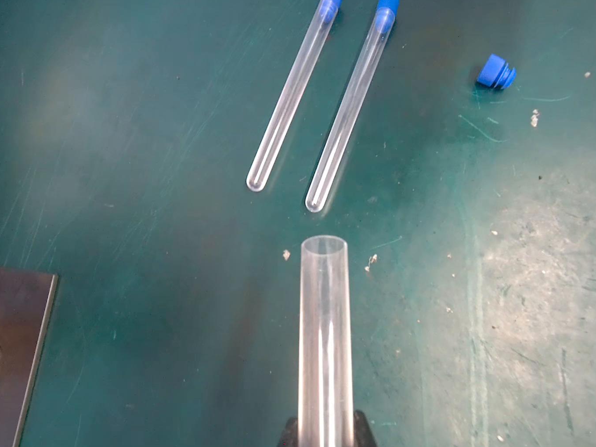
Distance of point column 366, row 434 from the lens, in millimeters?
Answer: 69 mm.
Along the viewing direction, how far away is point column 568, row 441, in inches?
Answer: 5.6 in.
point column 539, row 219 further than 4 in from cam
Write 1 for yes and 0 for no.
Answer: 1
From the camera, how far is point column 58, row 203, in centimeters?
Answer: 27.2 cm.
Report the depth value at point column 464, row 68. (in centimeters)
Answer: 21.1 cm.
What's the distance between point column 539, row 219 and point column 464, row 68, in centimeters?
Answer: 11.1 cm.
